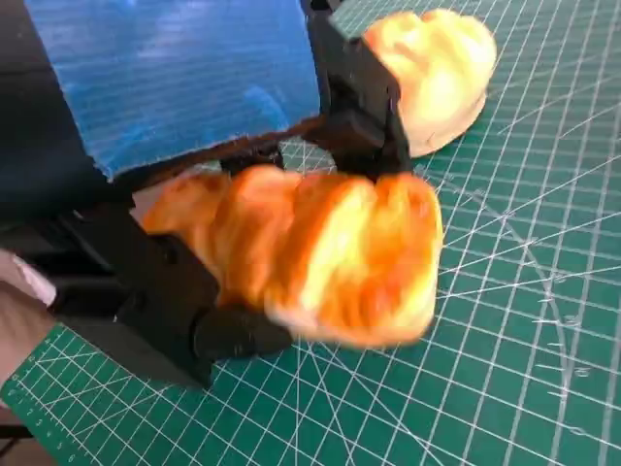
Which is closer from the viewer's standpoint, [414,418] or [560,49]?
[414,418]

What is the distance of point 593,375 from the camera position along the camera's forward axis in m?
0.106

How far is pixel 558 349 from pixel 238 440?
0.105 meters

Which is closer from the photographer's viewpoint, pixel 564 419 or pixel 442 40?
pixel 564 419

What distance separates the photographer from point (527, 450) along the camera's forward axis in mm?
100

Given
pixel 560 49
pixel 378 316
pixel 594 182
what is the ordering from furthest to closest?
pixel 560 49 > pixel 594 182 > pixel 378 316

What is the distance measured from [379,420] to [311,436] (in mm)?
22

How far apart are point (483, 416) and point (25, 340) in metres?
0.672

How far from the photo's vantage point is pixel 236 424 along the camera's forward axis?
0.431 ft

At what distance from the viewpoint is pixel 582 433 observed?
99mm

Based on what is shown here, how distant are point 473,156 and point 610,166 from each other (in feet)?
0.164

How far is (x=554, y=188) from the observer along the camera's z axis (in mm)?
147

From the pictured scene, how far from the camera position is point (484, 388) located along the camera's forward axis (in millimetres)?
113

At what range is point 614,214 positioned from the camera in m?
0.133

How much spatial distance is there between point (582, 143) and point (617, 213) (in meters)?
0.039

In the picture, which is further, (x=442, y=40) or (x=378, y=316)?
(x=442, y=40)

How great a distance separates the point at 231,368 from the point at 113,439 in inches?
2.06

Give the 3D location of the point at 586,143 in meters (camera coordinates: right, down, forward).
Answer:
(0.114, -0.038, 0.155)

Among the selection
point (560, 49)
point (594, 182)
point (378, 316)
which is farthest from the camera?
point (560, 49)

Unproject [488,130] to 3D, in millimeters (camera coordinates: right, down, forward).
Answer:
(85, -49, 178)

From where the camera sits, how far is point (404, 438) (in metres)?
0.112

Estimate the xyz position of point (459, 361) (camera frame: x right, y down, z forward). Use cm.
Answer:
(4.8, 4.0, 12.0)

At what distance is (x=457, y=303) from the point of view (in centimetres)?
13.2
